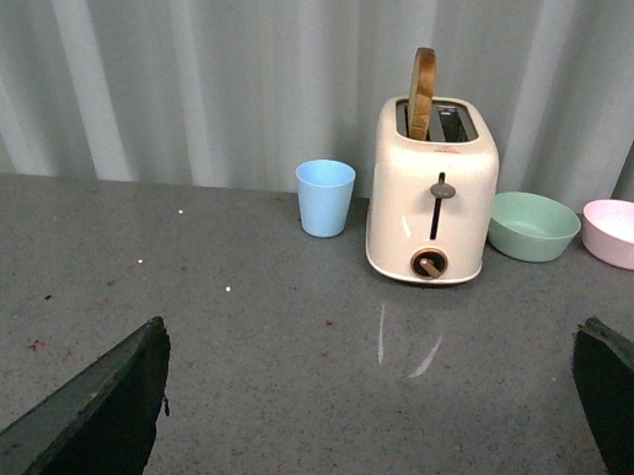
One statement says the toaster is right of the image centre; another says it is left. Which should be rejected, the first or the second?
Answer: the second
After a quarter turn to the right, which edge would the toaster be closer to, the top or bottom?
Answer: bottom
